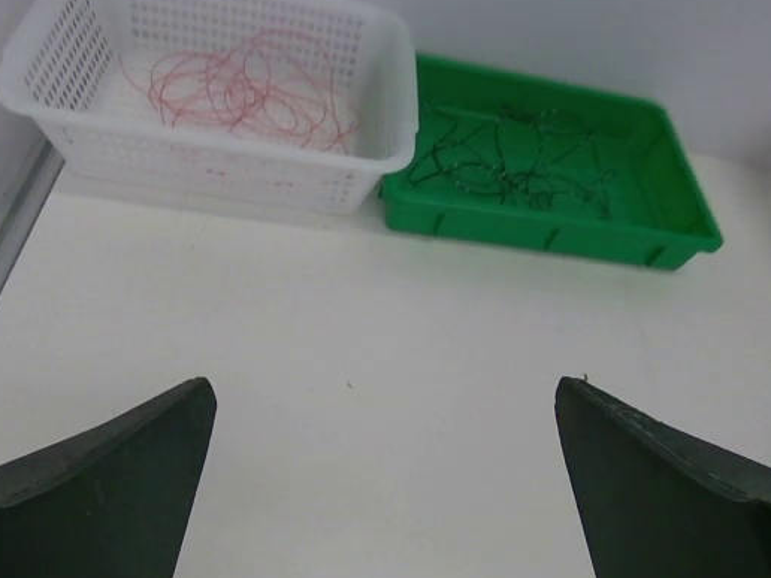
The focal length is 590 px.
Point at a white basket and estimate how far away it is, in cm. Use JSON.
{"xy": [105, 12], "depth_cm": 61.7}
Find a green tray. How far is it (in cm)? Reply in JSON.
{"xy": [532, 163], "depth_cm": 71.6}
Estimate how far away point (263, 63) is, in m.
0.68
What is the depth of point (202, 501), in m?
0.42
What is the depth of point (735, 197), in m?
0.78
